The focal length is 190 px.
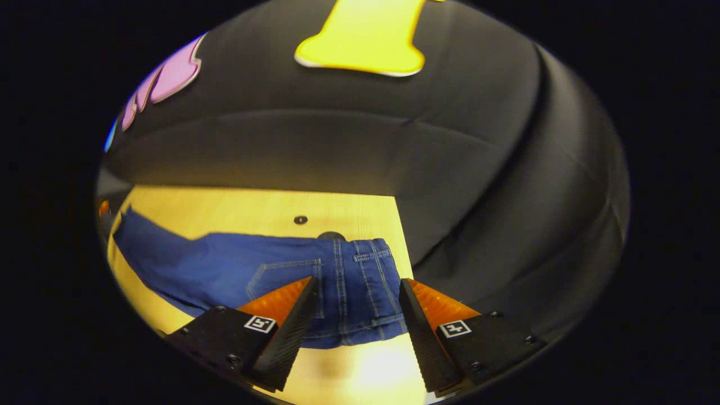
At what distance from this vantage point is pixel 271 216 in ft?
1.127

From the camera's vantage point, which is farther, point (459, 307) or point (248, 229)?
point (248, 229)

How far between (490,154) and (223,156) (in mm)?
597

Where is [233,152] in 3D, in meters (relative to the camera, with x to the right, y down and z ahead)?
(-0.266, -0.129, 0.290)

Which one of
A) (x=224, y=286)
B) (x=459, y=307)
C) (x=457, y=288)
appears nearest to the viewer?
(x=459, y=307)

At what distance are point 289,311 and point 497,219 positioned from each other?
49.5 cm

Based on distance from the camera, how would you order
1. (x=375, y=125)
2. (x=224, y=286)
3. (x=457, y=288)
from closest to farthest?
1. (x=224, y=286)
2. (x=375, y=125)
3. (x=457, y=288)

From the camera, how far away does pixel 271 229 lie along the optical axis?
0.320 meters

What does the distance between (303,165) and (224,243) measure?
0.230 metres

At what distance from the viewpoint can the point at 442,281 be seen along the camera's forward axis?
519mm

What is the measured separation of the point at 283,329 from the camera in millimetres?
69

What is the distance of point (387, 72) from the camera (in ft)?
0.632

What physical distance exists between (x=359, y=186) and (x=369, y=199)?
0.141ft

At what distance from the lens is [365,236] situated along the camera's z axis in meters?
0.335

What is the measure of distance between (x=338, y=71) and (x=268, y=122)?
15.5 cm

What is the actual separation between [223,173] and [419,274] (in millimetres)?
742

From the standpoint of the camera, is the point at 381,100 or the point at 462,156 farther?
the point at 462,156

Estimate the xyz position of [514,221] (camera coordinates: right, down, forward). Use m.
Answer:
(0.382, 0.042, 0.327)

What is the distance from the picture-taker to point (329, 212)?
1.216ft

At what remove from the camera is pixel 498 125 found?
25.2 centimetres

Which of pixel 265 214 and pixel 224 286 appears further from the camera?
pixel 265 214

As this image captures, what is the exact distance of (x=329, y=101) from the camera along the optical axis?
0.232 meters

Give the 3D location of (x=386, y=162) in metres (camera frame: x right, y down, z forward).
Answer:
(0.049, -0.099, 0.342)
